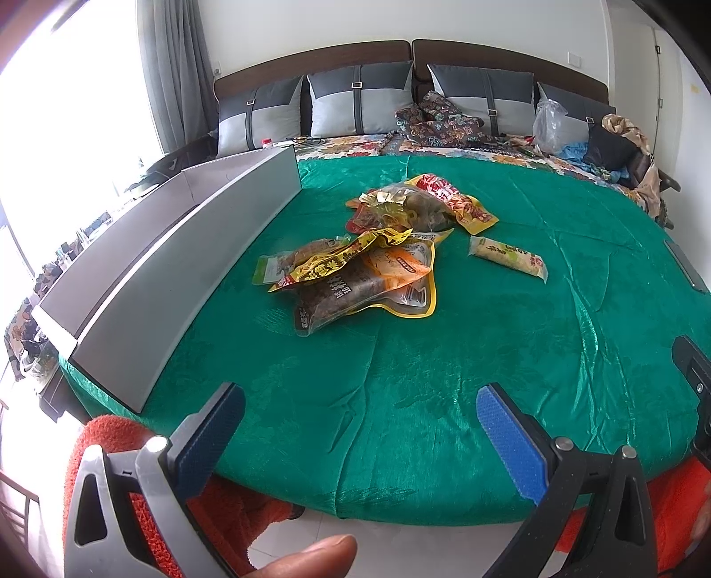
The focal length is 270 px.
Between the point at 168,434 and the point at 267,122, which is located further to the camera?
the point at 267,122

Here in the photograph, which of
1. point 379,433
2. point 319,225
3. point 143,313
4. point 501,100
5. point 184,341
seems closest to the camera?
point 379,433

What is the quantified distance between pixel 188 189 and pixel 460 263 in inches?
24.61

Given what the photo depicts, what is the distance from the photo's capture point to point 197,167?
1.600 feet

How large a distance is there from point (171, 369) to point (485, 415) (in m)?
0.28

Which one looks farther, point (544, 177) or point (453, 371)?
point (544, 177)

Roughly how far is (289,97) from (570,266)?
5.191 feet

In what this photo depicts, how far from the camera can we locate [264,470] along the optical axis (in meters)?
0.16

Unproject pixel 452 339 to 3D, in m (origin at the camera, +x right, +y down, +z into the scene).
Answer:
(0.082, 0.030, 0.229)

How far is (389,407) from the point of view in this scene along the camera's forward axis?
192 mm

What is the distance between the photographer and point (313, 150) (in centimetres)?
105.9

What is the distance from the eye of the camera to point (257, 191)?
1.214 ft

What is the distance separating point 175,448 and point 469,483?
17.1 cm

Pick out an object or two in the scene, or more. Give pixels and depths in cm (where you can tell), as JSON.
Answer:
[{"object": "plastic bag", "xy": [551, 126], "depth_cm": 89.4}, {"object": "long grey box", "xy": [169, 266], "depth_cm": 23.4}, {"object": "green cloth", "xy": [400, 378], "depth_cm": 20.9}, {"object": "orange fluffy cloth", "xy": [116, 444]}]

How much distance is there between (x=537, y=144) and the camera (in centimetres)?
91.6

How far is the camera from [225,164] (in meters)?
0.47

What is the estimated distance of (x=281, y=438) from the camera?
0.594ft

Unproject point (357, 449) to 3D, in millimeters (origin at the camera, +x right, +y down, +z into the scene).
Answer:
(-1, 100, 172)
